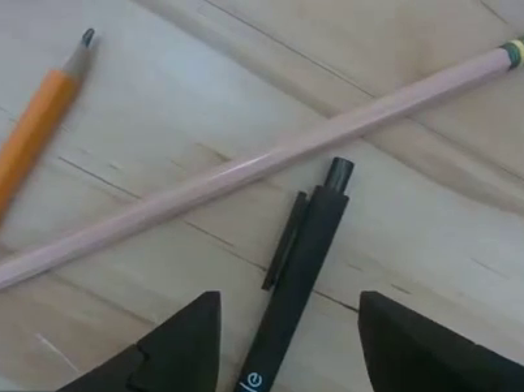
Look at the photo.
Question: Are my fingertips within 0.76 inches of the pale pencil at (x=262, y=159)?
Answer: no

